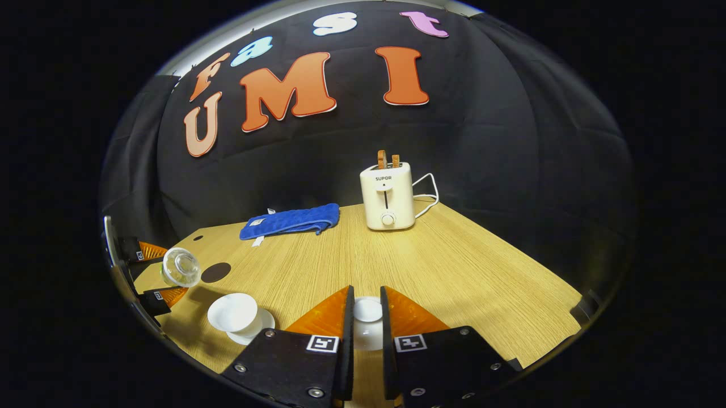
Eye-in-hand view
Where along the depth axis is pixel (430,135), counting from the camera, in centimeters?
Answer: 56.7 centimeters
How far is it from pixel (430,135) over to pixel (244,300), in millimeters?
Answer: 700 millimeters
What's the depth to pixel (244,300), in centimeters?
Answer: 15.8 centimeters
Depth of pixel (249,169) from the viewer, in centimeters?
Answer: 59.0 centimeters
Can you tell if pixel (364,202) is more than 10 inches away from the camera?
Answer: yes
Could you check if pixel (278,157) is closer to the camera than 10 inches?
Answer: no
